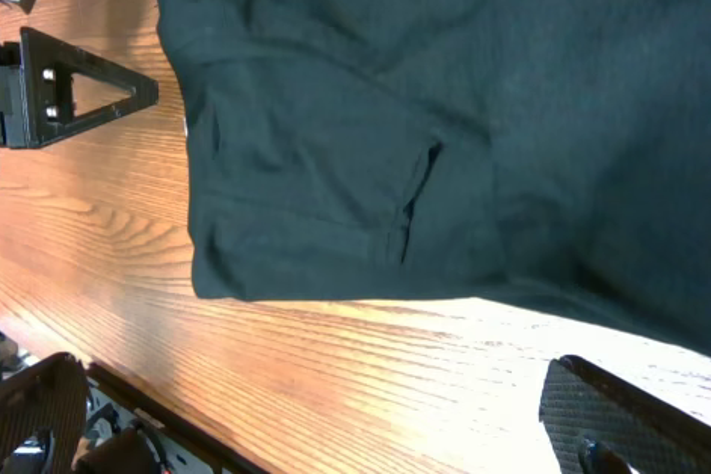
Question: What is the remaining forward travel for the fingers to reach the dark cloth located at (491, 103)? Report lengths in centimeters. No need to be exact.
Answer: 16 cm

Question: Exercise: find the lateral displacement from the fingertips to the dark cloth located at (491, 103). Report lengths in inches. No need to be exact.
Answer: right 3 in

